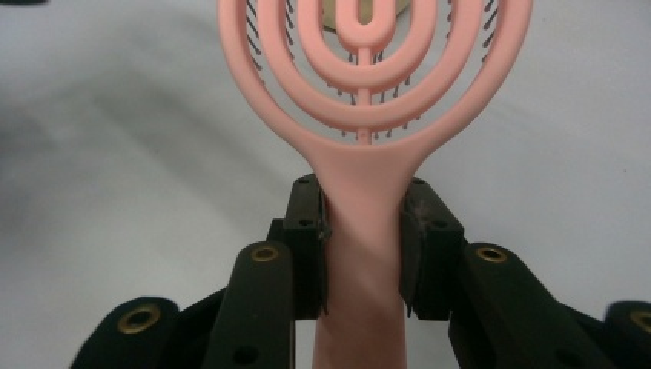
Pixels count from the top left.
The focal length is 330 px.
Relative to the camera, the spot at pixel (297,334) sits at a depth of seventeen centimetres.
Of the pair the spot at pixel (478,260) and the spot at pixel (604,57), the one farther out is the spot at pixel (604,57).
The spot at pixel (533,269) and the spot at pixel (26,212) sit about thirty-one centimetres from each other.
